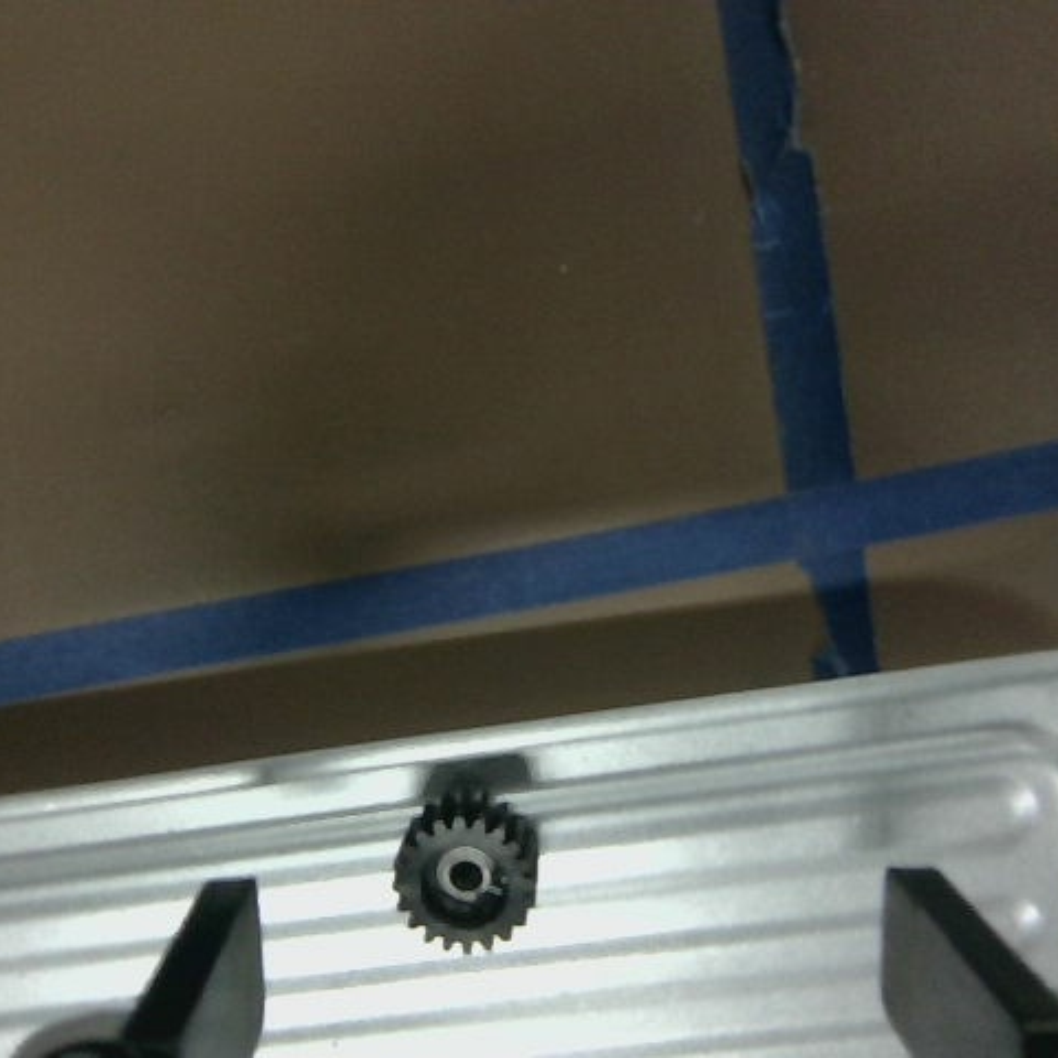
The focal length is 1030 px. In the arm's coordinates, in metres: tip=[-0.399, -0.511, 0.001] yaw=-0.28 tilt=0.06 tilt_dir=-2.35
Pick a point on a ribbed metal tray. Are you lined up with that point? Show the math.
Ribbed metal tray: pixel (772, 796)
Spot straight below the gripper: (563, 884)
Offset right in the picture ≈ 0.033 m
Offset up in the picture ≈ 0.016 m
Picture right, in the arm's axes = (cos(yaw), sin(yaw)) = (cos(-0.28), sin(-0.28)) = (0.961, -0.276)
Picture up, in the arm's axes = (-sin(yaw), cos(yaw)) = (0.276, 0.961)
Move = offset right * picture right + offset up * picture up = 0.033 * (0.961, -0.276) + 0.016 * (0.276, 0.961) = (0.036, 0.006) m
Goal = tip + move = (-0.399, -0.511) + (0.036, 0.006) = (-0.363, -0.505) m
Distance to move = sqrt(0.036^2 + 0.006^2) = 0.036 m
Lined up (within 0.02 m)? 0.036 >= 0.02, so no
